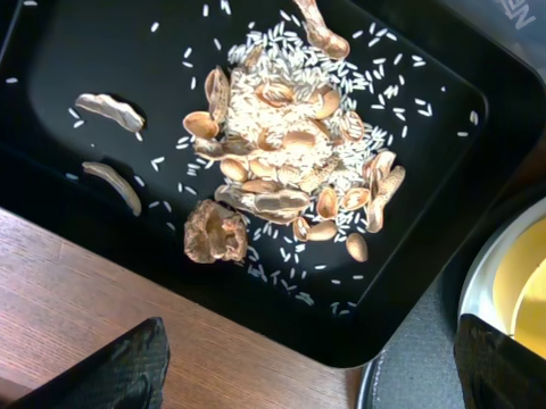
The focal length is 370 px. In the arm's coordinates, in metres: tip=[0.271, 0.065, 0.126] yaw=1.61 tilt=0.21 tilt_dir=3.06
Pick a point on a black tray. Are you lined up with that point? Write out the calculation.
Black tray: at (88, 49)
Going straight down, the gripper lands at: (307, 210)
Error right in the image ≈ -0.118 m
Error up in the image ≈ 0.089 m
Image right, in the arm's axes = (cos(yaw), sin(yaw)) = (cos(1.61), sin(1.61)) = (-0.039, 0.999)
Image up, in the arm's axes = (-sin(yaw), cos(yaw)) = (-0.999, -0.039)
Move = error right * image right + error up * image up = -0.118 * (-0.039, 0.999) + 0.089 * (-0.999, -0.039) = (-0.084, -0.121) m
New position = tip + move = (0.271, 0.065) + (-0.084, -0.121) = (0.187, -0.056) m
Distance to move = sqrt((-0.084)^2 + (-0.121)^2) = 0.147 m
Lined up (within 0.02 m)? 0.147 >= 0.02, so no
